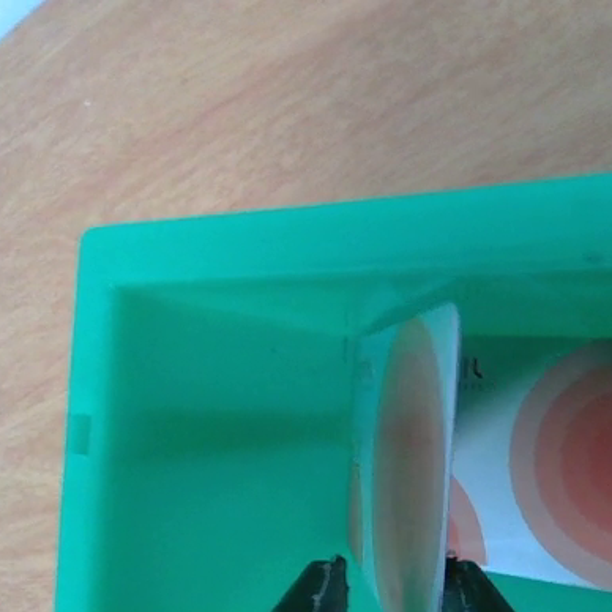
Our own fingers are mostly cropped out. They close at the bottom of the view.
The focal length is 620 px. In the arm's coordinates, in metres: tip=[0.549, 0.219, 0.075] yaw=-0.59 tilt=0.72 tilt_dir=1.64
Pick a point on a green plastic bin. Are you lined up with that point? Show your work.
Green plastic bin: at (215, 324)
Where the gripper would land if lowered straight down: (504, 542)
Gap right in the image ≈ -0.038 m
Gap up in the image ≈ 0.046 m
Image right, in the arm's axes = (cos(yaw), sin(yaw)) = (cos(-0.59), sin(-0.59)) = (0.831, -0.556)
Image up, in the arm's axes = (-sin(yaw), cos(yaw)) = (0.556, 0.831)
Move = gap right × image right + gap up × image up = -0.038 × (0.831, -0.556) + 0.046 × (0.556, 0.831) = (-0.006, 0.059) m
Goal = tip + move = (0.549, 0.219) + (-0.006, 0.059) = (0.543, 0.278) m
Distance to move = √((-0.006)² + 0.059²) = 0.059 m
Lined up (within 0.02 m)? 0.059 ≥ 0.02, so no
